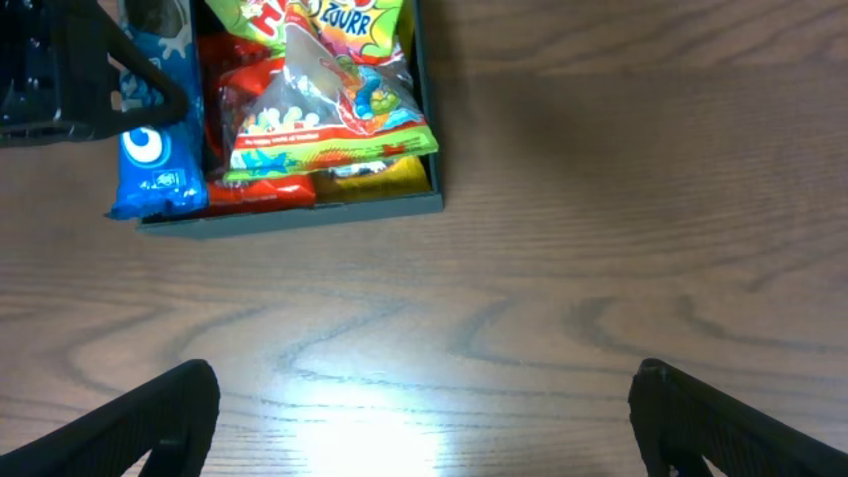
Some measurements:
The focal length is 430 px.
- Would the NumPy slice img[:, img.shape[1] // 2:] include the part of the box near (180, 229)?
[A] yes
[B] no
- B
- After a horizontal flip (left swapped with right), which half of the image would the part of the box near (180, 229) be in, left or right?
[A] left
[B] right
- B
